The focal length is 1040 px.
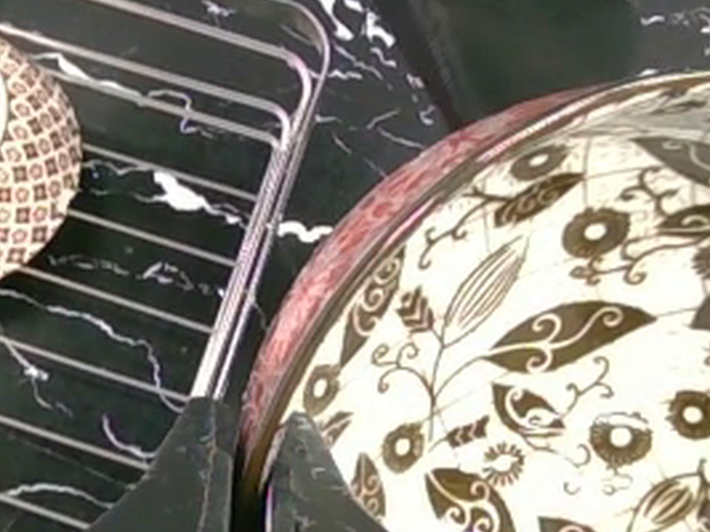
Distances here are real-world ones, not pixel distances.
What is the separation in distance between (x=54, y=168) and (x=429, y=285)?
28.4 cm

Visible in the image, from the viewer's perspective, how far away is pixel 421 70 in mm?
194

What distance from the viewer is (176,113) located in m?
0.47

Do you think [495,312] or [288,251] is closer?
[495,312]

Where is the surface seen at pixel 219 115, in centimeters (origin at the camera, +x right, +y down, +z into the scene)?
(-6.3, -6.9, 47.7)

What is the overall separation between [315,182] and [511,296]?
0.30 m

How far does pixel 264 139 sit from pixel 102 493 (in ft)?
0.57

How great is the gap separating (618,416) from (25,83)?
0.30 meters

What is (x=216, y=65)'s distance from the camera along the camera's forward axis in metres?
0.48

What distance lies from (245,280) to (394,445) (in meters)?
0.29

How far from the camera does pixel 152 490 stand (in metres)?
0.11

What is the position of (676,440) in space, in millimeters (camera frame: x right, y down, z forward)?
(54, 30, 180)

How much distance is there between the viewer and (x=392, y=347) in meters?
0.16

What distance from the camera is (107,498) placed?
42.2cm

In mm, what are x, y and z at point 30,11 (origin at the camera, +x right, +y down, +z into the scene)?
(-154, -121, 486)

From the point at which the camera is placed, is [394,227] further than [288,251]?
No

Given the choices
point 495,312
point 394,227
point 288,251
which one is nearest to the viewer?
point 394,227

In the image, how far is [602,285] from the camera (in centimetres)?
17.8

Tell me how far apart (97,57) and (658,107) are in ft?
1.23

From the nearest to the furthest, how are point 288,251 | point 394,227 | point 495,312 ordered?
point 394,227 < point 495,312 < point 288,251

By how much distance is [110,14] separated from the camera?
1.602ft

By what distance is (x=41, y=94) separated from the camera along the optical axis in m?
0.41
